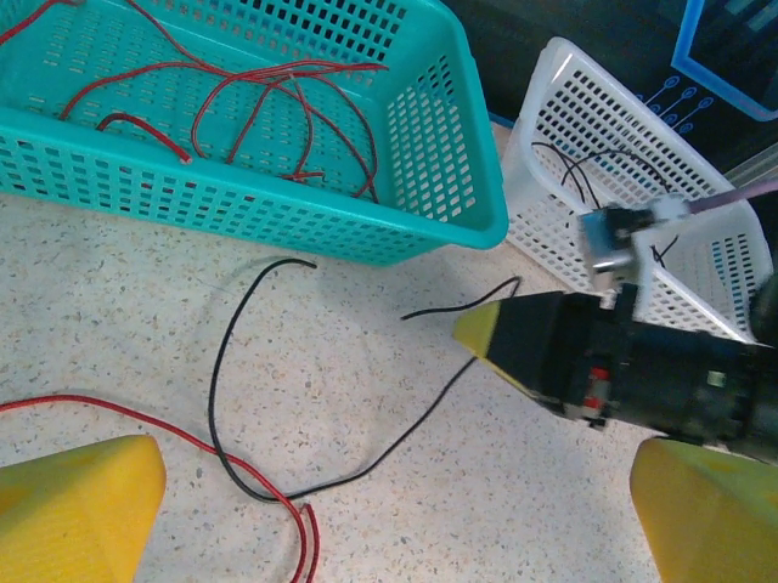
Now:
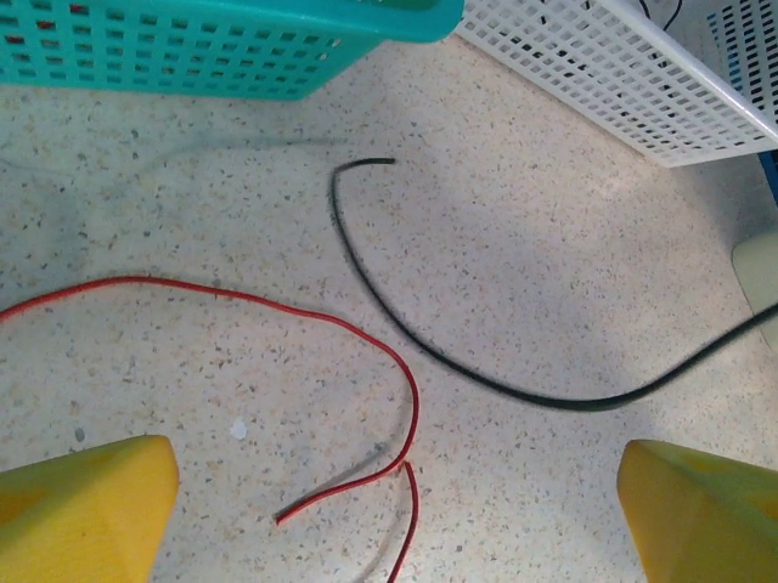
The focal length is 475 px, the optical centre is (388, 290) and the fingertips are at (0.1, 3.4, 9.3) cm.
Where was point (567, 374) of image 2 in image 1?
[568, 519]
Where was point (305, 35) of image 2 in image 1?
[405, 234]
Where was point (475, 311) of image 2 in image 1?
[494, 446]
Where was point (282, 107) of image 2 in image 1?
[372, 270]
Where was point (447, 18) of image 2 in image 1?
[497, 236]
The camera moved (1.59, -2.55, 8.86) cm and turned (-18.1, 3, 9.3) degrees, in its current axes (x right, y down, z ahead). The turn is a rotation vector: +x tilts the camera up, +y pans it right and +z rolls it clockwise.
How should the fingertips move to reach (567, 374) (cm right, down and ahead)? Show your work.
Match in image 1: (568, 519)
Lens distortion: small
Corrected for the turn = (568, 519) rotated by (18.1, -3, -9.3) degrees = (546, 326)
Disparity in y = 326 - 374 = -48 px
Pixels from centre = 326 - 290 = 36 px
Depth = (focal length · move down - pixels from centre · move ahead) / disparity = (475 · (-2.55) - 36 · 8.86) / (-48) = (-1211.25 - 318.96) / (-48) = -1530.21 / (-48) = 31.9 cm
Right of the camera = (x - centre x) · depth / focal length = (567 - 388) · 31.9 / 475 = 12.0 cm
Down from the camera = (y - centre y) · depth / focal length = (374 - 290) · 31.9 / 475 = 5.6 cm
Offset = (right, down, depth) - fingertips = (12.0, 5.6, 31.9) - (0.1, 3.4, 9.3) = (11.9, 2.2, 22.6) cm
Between the fingers? no
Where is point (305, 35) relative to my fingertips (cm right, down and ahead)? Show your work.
Match in image 1: (405, 234)
Lens distortion: small
Corrected for the turn = (405, 234) rotated by (18.1, -3, -9.3) degrees = (357, 71)
Disparity in x = 357 - 305 = 52 px
Pixels from centre = 357 - 388 = -31 px
Depth = (focal length · move right - pixels from centre · move ahead) / disparity = (475 · 1.59 - (-31) · 8.86) / 52 = (755.25 - (-274.66)) / 52 = 1029.91 / 52 = 19.8 cm
Right of the camera ≈ -3.5 cm
Down from the camera ≈ -10.8 cm
Offset = (right, down, depth) - fingertips = (-3.5, -10.8, 19.8) - (0.1, 3.4, 9.3) = (-3.6, -14.2, 10.5) cm
Between the fingers? no
